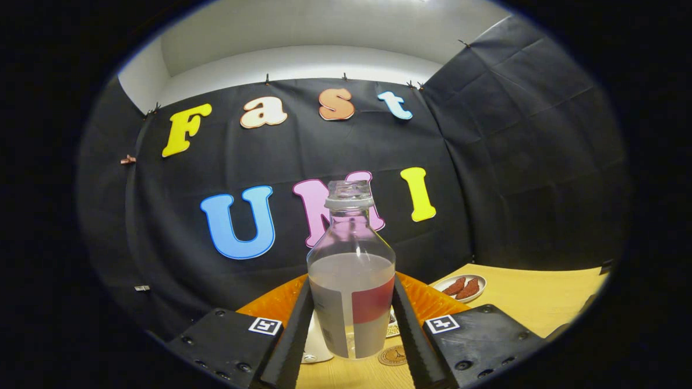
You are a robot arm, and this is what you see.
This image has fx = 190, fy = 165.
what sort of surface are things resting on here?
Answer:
a light wood-coloured tabletop
What depth would a depth sensor at the camera report for point x=285, y=324? Roughly is fine.
Answer:
3 in.
How far from the camera would you say point x=351, y=337 is? Roughly is fine.
Answer:
4 in.
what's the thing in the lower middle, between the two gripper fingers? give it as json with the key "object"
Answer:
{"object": "clear bottle"}
Figure out whether point x=267, y=176 or the bottle at x=350, y=282 is nearer the camera.
Answer:
The bottle at x=350, y=282.
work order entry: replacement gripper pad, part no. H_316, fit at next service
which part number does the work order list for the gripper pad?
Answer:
the part number listed is H_316.
Estimate how far from the lens point x=264, y=156 is. Roughly is fine.
Answer:
28 in.
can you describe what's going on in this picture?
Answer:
a gripper is holding up a clear container in front of a black cloth backdrop with big colourful letters on it. there's a light wood-coloured surface below with a plate of reddish-brown food-like pieces off to the right. the view is a round fisheye shot with dark edges.
